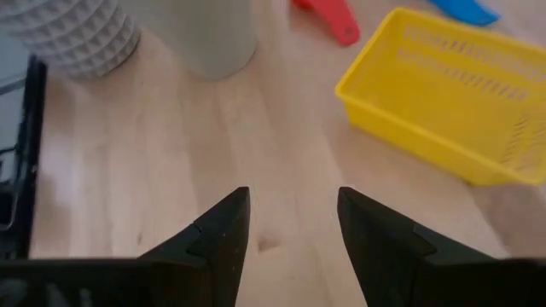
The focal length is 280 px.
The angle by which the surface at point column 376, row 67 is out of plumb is 12 degrees.
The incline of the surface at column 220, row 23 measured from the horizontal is 82 degrees.
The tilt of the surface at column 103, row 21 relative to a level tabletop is 88 degrees.
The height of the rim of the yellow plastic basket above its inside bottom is 2.2 in.
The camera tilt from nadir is 26 degrees.
